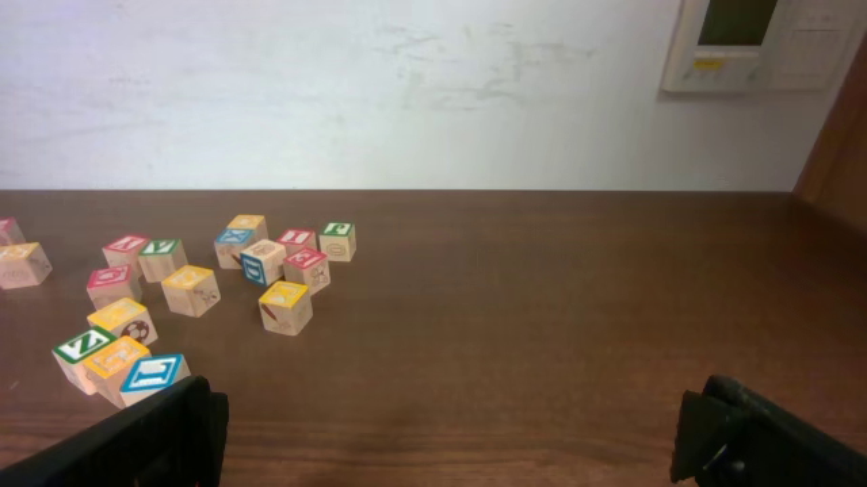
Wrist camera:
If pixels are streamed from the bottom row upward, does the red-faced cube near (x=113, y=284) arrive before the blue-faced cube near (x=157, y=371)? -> no
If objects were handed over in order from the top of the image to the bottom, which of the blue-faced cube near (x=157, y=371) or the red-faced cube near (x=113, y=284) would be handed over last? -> the blue-faced cube
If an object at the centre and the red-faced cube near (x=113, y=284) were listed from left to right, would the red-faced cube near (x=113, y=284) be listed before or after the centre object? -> before
